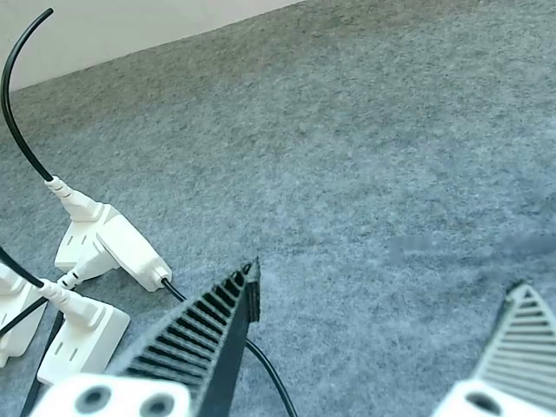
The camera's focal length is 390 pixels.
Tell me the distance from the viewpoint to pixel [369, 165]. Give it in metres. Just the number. 0.252
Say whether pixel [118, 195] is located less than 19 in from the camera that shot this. Yes
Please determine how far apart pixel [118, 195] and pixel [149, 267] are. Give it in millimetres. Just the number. 102
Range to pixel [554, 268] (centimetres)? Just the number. 18.5
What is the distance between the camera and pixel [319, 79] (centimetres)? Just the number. 32.1
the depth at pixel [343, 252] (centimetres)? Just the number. 22.1
